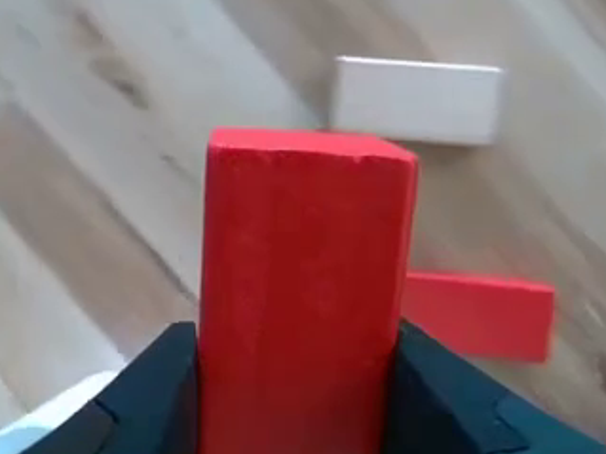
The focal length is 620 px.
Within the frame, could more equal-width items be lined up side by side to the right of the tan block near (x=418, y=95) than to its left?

No

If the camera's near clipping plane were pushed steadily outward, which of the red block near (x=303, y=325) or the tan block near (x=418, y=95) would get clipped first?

The red block

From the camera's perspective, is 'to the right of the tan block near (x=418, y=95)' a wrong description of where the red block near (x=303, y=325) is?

Yes

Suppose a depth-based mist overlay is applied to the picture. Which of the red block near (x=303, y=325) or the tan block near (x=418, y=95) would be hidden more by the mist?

The tan block

